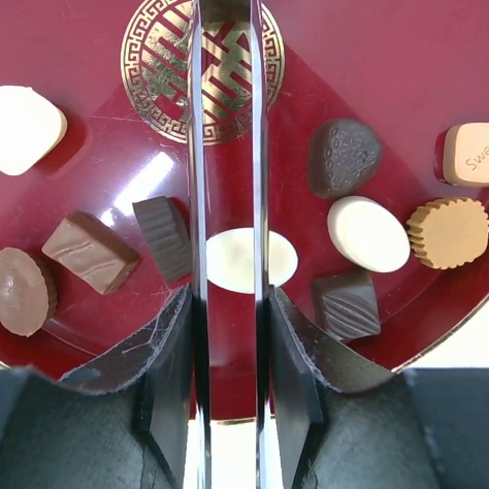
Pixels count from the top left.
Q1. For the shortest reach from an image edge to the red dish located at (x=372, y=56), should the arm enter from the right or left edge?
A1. Right.

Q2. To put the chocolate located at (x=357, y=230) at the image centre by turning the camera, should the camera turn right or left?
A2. Right.

